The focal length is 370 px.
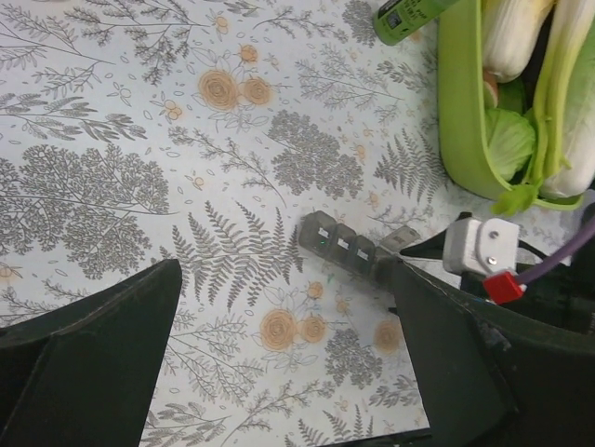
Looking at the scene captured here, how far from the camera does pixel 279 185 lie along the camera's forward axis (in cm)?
37.2

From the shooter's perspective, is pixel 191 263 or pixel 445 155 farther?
pixel 445 155

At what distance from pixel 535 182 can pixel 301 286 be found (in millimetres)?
327

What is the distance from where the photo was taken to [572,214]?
2.304 ft

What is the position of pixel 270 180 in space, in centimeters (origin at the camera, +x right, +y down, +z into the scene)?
(-2.0, -4.7, 36.7)

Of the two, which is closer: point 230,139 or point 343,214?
point 230,139

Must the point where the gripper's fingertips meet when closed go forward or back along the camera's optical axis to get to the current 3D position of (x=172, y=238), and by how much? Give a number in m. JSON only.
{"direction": "forward", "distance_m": 0.163}

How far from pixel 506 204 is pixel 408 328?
1.315 ft

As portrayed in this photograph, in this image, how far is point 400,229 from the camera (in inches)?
17.65

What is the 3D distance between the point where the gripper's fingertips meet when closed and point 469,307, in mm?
73

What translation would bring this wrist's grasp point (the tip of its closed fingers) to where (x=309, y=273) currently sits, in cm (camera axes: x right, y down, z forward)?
(2.1, 3.0, 23.0)

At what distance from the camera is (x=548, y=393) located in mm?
60

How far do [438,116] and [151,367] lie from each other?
514mm

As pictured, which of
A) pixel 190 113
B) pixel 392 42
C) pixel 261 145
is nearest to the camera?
pixel 190 113

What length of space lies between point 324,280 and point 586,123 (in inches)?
15.26

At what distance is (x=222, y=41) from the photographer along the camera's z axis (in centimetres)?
35.5

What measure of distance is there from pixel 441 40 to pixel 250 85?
0.32 m

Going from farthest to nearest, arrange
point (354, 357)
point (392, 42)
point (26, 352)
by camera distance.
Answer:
point (392, 42), point (354, 357), point (26, 352)

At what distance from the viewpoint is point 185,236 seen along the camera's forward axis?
318 millimetres

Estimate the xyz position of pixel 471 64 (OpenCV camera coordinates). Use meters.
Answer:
(0.225, -0.200, 0.447)

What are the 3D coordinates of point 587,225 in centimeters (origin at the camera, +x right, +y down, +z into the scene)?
(20.6, -0.1, 25.0)

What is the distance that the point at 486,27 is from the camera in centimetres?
47.8

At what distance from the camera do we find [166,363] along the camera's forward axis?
0.983 ft

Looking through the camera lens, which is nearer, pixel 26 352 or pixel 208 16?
pixel 26 352

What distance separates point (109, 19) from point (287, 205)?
0.23 metres

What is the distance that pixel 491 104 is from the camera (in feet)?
1.55

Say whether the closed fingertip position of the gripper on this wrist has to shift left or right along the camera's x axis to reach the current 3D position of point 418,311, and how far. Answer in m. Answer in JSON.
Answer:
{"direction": "right", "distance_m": 0.044}
